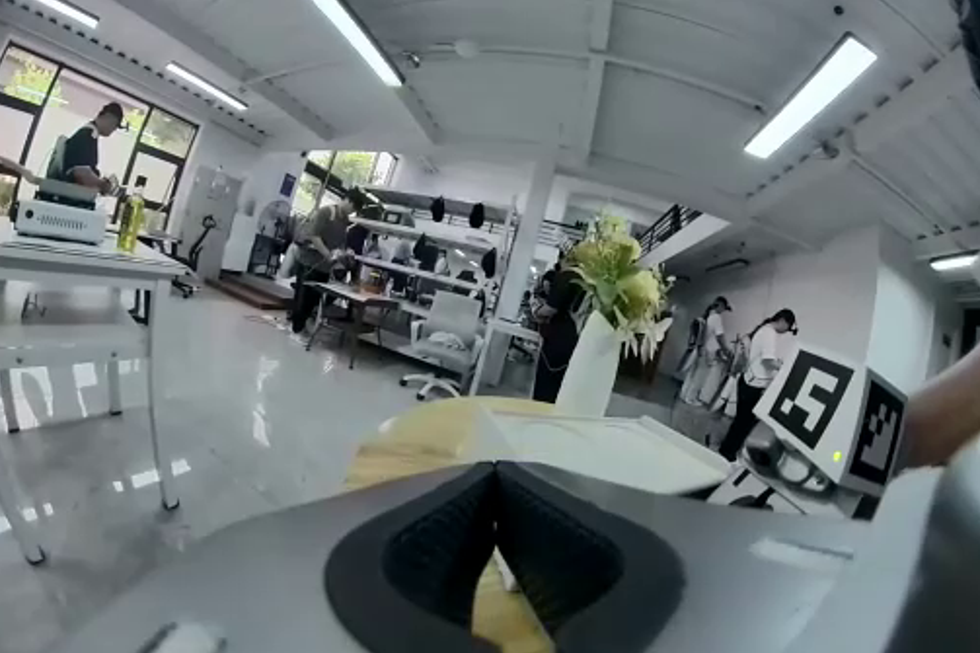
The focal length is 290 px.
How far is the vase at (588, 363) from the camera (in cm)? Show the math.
Physical span ≈ 6.9 cm
Endpoints: (571, 359), (616, 370)
Apparent span = √((616 - 571)² + (370 - 359)²) = 46 px
Depth = focal length · physical span / apparent span = 290 · 6.9 / 46 = 43.5 cm
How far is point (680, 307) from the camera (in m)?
5.027
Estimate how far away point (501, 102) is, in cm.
273.8
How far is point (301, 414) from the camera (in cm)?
170.8
